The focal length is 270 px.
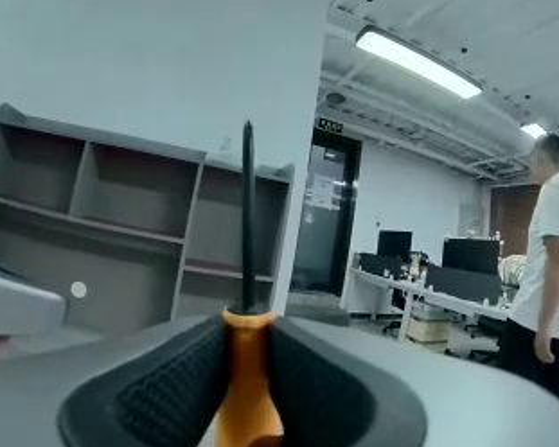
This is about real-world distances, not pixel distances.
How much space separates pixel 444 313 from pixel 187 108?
9.797 feet

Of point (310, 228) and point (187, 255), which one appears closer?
point (187, 255)

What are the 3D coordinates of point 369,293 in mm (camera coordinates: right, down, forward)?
(1256, 990, 3720)

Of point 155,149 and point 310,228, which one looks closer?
point 155,149

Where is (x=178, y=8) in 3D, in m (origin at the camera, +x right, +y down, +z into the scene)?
(-0.345, -0.754, 0.729)

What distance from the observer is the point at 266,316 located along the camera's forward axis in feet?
0.357

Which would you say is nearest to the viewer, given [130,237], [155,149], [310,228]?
[155,149]

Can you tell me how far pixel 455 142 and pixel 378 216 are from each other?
162.0 cm

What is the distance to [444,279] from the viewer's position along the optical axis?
7.610 feet

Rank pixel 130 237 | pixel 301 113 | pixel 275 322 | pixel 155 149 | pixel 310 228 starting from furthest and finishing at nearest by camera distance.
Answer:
pixel 310 228 > pixel 301 113 > pixel 130 237 > pixel 155 149 > pixel 275 322

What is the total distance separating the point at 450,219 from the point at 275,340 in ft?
16.283

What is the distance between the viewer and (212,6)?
2.513 ft

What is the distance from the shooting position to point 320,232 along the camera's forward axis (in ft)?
12.372

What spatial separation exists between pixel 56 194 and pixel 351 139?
3.839 m

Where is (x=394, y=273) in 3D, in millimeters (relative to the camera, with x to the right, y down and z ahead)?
(1301, 584, 2986)

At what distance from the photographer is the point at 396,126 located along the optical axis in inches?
138.92

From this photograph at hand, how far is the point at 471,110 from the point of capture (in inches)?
106.42

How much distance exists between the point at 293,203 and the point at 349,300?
3.182m

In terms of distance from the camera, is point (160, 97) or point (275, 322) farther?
point (160, 97)

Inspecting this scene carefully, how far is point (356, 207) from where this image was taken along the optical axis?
3.727 m

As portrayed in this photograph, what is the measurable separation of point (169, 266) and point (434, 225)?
14.176 feet

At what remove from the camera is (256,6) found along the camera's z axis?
0.815 metres

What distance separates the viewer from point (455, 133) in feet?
10.192
